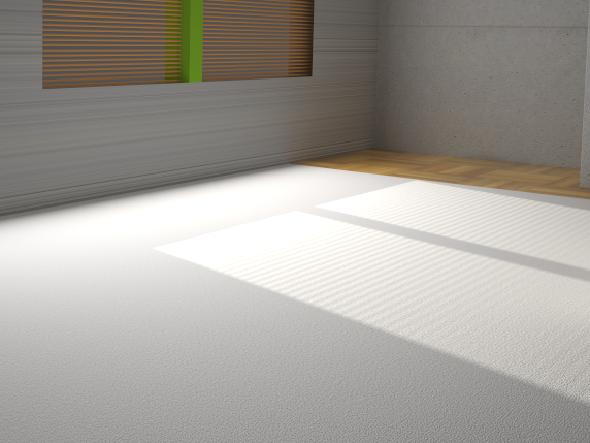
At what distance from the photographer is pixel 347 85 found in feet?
25.1

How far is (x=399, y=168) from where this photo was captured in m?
6.97

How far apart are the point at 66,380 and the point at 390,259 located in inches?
74.7

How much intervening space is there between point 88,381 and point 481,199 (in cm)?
363

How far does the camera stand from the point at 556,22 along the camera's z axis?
23.5 ft

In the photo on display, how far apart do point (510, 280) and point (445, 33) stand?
166 inches

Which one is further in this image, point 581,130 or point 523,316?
point 581,130

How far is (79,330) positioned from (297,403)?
2.86ft

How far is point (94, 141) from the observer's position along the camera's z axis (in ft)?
17.2

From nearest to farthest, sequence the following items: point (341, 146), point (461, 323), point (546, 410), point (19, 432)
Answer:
point (19, 432) → point (546, 410) → point (461, 323) → point (341, 146)

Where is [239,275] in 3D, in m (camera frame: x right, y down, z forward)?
(-0.23, 0.22, 3.78)

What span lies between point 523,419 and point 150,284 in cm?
161

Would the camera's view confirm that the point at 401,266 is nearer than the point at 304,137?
Yes

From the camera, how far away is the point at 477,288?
373cm

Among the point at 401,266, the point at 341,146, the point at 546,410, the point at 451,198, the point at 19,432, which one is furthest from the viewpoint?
the point at 341,146

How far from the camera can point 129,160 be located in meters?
5.54

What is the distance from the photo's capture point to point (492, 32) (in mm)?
7446

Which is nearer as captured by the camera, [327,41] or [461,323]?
[461,323]

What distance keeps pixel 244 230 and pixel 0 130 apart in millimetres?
1392

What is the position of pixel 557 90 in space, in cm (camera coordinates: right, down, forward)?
(205, -103, 725)

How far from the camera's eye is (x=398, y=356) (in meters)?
2.92

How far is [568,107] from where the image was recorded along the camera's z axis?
7225 millimetres

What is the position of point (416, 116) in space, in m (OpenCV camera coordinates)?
(1.04, -0.91, 7.93)
